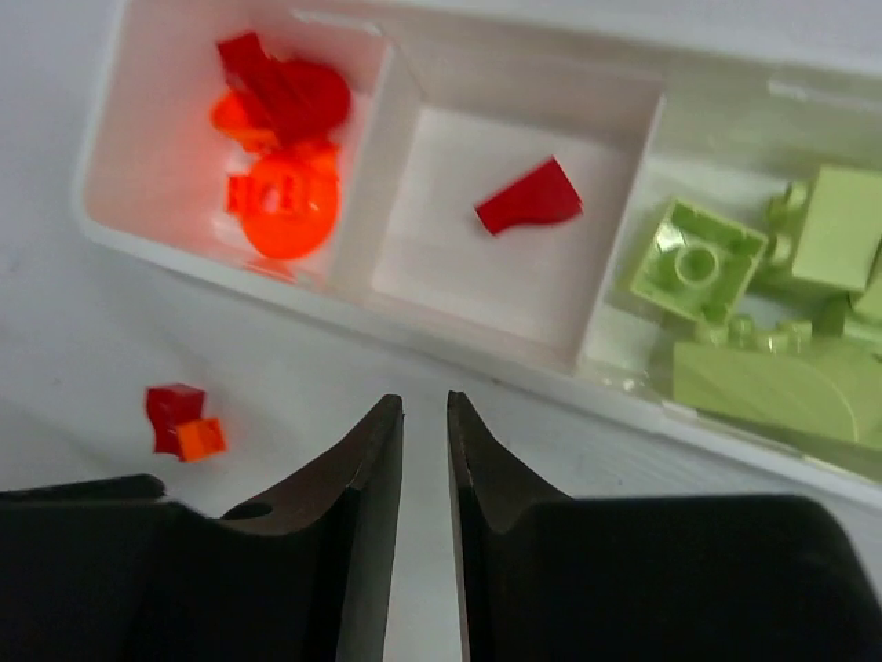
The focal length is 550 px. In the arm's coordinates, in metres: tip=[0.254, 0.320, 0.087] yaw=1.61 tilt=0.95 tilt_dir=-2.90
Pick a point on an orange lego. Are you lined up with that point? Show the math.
Orange lego: pixel (203, 440)
Spot straight below the gripper: (476, 392)
Offset right in the image ≈ -0.117 m
Offset up in the image ≈ -0.020 m
Image right, in the arm's axes = (cos(yaw), sin(yaw)) = (cos(1.61), sin(1.61)) = (-0.039, 0.999)
Image up, in the arm's axes = (-sin(yaw), cos(yaw)) = (-0.999, -0.039)
Move = offset right · image right + offset up · image up = -0.117 · (-0.039, 0.999) + (-0.020) · (-0.999, -0.039) = (0.025, -0.116) m
Goal = tip + move = (0.254, 0.320) + (0.025, -0.116) = (0.279, 0.204) m
Distance to move = √(0.025² + (-0.116)²) = 0.119 m
Lined up (within 0.02 m)? 0.119 ≥ 0.02, so no
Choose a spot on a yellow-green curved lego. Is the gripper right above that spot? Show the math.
Yellow-green curved lego: pixel (788, 378)
Spot straight below the gripper: (476, 392)
Offset right in the image ≈ 0.094 m
Offset up in the image ≈ 0.006 m
Image right, in the arm's axes = (cos(yaw), sin(yaw)) = (cos(1.61), sin(1.61)) = (-0.039, 0.999)
Image up, in the arm's axes = (-sin(yaw), cos(yaw)) = (-0.999, -0.039)
Move = offset right · image right + offset up · image up = 0.094 · (-0.039, 0.999) + 0.006 · (-0.999, -0.039) = (-0.010, 0.094) m
Goal = tip + move = (0.254, 0.320) + (-0.010, 0.094) = (0.244, 0.414) m
Distance to move = √((-0.010)² + 0.094²) = 0.095 m
Lined up (within 0.02 m)? 0.095 ≥ 0.02, so no
